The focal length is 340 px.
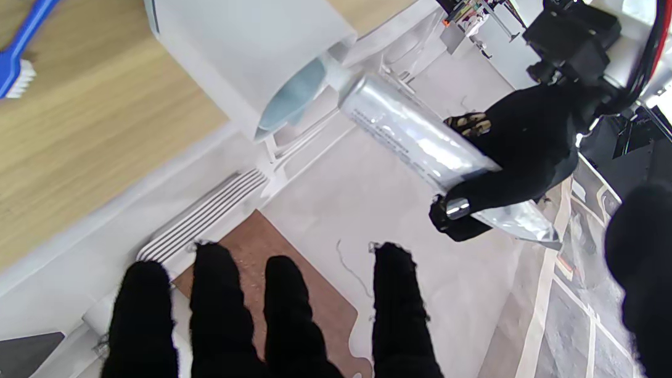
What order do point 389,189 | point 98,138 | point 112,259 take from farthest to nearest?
point 389,189
point 112,259
point 98,138

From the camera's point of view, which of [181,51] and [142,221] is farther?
[142,221]

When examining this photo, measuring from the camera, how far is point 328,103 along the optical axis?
0.639 metres

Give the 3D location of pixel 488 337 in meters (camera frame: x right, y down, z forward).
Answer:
(0.288, 0.280, 0.640)

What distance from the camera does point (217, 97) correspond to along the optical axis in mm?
226

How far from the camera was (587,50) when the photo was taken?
20.2cm

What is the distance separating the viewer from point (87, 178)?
34.5 centimetres

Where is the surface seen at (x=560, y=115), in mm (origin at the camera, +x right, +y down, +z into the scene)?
(164, -54, 247)

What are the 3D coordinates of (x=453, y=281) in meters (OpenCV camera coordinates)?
(0.228, 0.180, 0.660)

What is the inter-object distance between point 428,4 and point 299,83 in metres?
0.959

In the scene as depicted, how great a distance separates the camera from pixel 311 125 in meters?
0.600

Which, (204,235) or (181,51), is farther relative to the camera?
(204,235)

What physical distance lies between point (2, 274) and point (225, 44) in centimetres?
39.8

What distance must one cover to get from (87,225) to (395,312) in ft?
1.528

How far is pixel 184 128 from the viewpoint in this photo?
16.84 inches

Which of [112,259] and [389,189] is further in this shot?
[389,189]

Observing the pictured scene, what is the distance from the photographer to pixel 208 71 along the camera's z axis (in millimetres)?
210

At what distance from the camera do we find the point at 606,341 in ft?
2.490

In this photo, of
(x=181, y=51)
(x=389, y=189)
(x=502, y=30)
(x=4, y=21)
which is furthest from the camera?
(x=502, y=30)

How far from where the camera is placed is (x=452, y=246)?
691 millimetres

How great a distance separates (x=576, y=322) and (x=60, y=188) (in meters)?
0.949

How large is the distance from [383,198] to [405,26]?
0.535m

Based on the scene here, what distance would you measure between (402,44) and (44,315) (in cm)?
91.0
